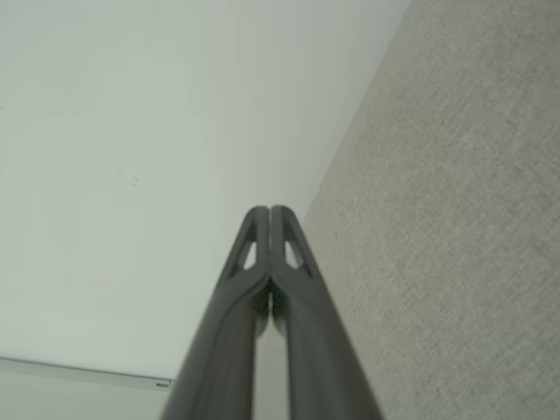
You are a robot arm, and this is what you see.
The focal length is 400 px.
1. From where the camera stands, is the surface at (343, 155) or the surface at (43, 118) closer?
The surface at (343, 155) is the nearer one.
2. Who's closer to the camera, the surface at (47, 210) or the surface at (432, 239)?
The surface at (432, 239) is closest.
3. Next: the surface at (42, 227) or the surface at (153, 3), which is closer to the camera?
It looks like the surface at (153, 3) is nearer.
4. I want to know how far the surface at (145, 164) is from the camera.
The depth is 67.1 centimetres.
